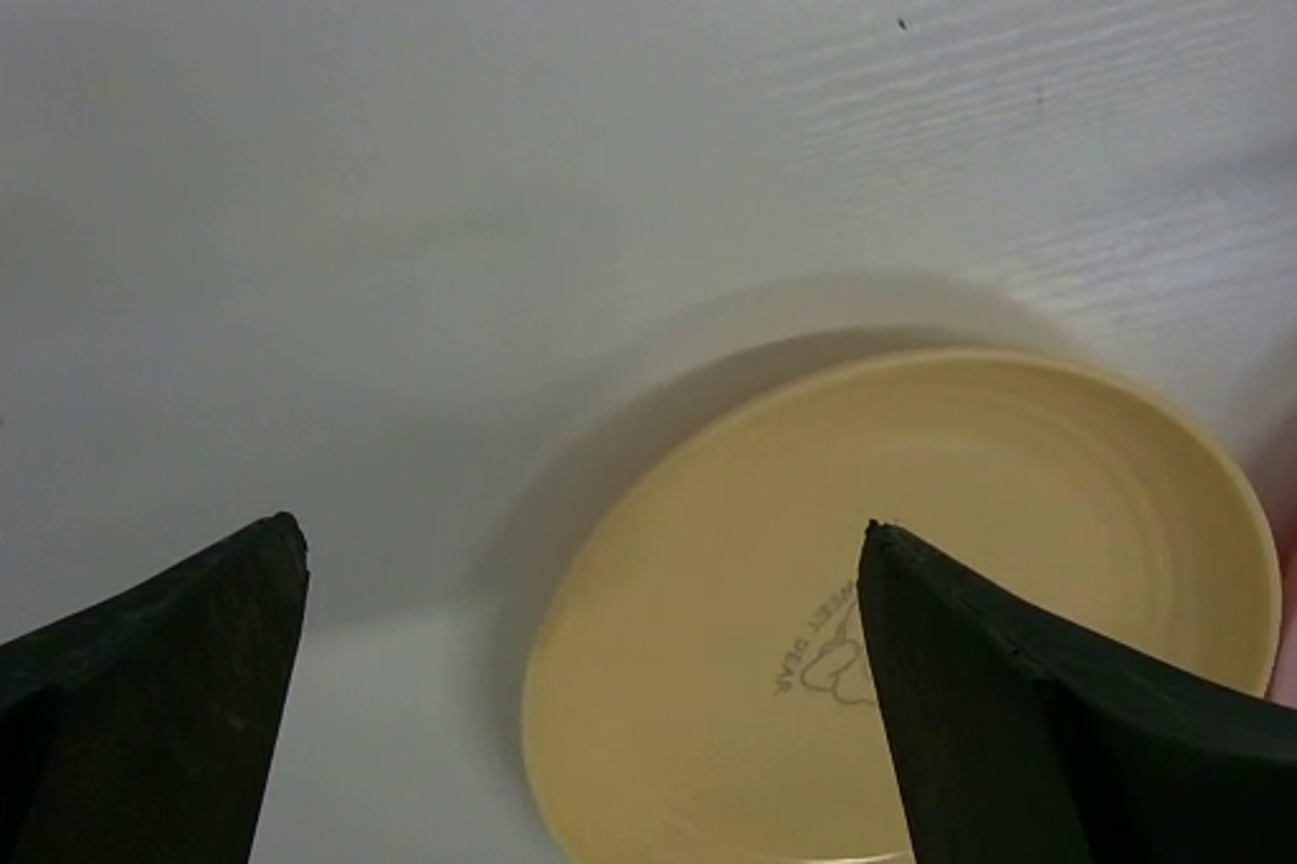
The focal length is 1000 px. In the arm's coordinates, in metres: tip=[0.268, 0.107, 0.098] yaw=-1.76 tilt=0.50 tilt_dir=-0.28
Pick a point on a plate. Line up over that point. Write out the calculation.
Plate: pixel (710, 771)
Going straight down, the gripper lands at: (583, 362)
Error right in the image ≈ 0.033 m
Error up in the image ≈ -0.127 m
Image right, in the arm's axes = (cos(yaw), sin(yaw)) = (cos(-1.76), sin(-1.76)) = (-0.188, -0.982)
Image up, in the arm's axes = (-sin(yaw), cos(yaw)) = (0.982, -0.188)
Move = error right * image right + error up * image up = 0.033 * (-0.188, -0.982) + (-0.127) * (0.982, -0.188) = (-0.131, -0.009) m
New position = tip + move = (0.268, 0.107) + (-0.131, -0.009) = (0.137, 0.098) m
Distance to move = sqrt((-0.131)^2 + (-0.009)^2) = 0.131 m
Lined up already (within 0.02 m)? 0.131 >= 0.02, so no
